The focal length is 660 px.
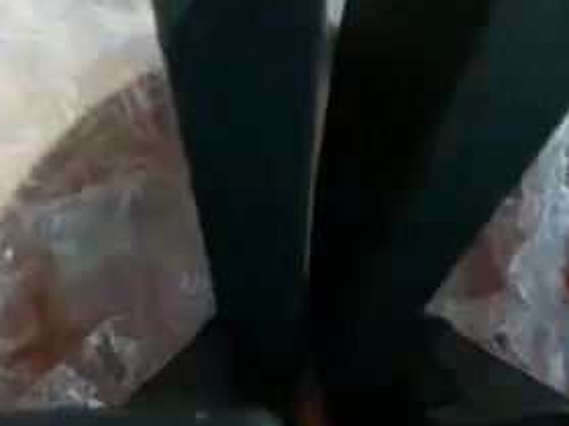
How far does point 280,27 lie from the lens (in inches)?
2.07

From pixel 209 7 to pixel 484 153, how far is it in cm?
2.8

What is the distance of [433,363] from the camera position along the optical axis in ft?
0.222

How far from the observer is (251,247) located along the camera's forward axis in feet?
0.219

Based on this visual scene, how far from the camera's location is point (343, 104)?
69 mm

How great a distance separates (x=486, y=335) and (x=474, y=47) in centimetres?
4.7

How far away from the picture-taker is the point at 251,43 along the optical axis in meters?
0.053

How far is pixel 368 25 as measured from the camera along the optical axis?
6.5 centimetres

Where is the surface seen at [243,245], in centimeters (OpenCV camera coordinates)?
(-0.4, 0.3, 6.7)

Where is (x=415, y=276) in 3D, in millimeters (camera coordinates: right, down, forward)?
(13, 6, 69)

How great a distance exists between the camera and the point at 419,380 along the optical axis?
0.212 feet

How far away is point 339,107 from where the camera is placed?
0.070 m

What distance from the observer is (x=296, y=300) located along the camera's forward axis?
71 millimetres

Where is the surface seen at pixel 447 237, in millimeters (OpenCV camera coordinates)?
(16, 2, 66)
